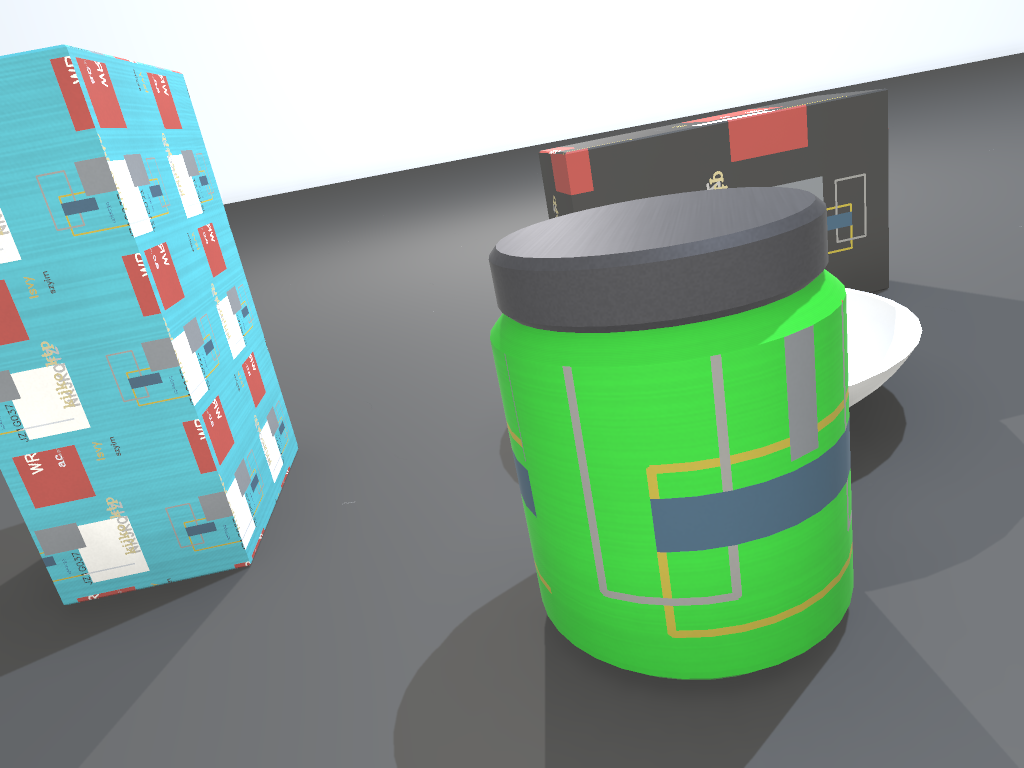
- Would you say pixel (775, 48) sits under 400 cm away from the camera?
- yep
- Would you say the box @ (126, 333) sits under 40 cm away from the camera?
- yep
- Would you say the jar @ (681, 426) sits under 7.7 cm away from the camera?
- nope
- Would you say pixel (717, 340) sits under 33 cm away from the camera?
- yep
